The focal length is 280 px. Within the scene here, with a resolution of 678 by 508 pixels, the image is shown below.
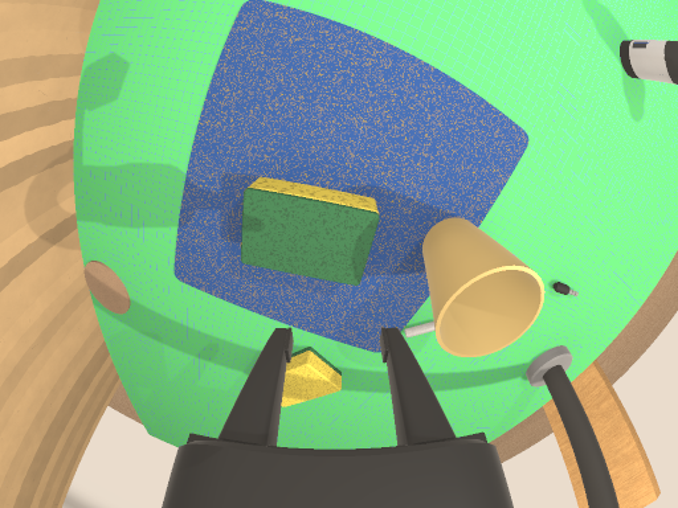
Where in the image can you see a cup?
(487, 299)

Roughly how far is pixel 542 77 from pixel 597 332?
1.464ft

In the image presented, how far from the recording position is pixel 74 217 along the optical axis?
41.1cm

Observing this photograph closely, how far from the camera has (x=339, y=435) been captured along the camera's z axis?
486 mm

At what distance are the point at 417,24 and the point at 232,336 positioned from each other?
393mm

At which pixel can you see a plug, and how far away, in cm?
(563, 289), 26.5 cm

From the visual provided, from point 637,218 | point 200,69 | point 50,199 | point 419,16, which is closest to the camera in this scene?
point 419,16

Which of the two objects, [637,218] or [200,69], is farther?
[637,218]

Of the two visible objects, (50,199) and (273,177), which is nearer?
(273,177)

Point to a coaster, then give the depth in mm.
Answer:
(106,287), 303 mm

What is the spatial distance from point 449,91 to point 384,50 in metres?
0.06

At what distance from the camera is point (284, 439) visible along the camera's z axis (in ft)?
1.69

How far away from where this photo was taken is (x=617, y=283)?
0.903ft

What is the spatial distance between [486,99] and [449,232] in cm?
12.0

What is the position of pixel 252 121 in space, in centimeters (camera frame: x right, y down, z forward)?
(-7.1, -10.9, 20.2)

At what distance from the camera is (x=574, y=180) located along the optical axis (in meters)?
0.21

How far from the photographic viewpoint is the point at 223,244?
0.859 feet

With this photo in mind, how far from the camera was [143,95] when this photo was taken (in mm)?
185

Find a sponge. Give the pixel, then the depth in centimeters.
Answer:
[307,230], 20.9 centimeters

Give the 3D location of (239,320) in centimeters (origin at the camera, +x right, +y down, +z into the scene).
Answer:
(-12.3, 8.2, 31.9)

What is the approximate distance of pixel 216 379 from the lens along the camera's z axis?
39.5 cm
